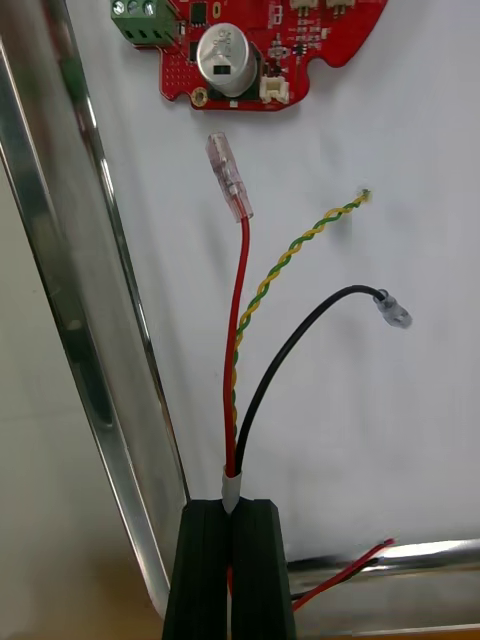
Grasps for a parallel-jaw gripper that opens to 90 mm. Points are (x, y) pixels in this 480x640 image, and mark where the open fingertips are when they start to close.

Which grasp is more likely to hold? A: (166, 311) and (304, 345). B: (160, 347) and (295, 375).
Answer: A

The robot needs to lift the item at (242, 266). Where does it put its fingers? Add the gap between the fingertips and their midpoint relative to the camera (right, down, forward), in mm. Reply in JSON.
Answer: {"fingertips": [[193, 304], [282, 332]], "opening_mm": 36, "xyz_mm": [3, 0, 151]}

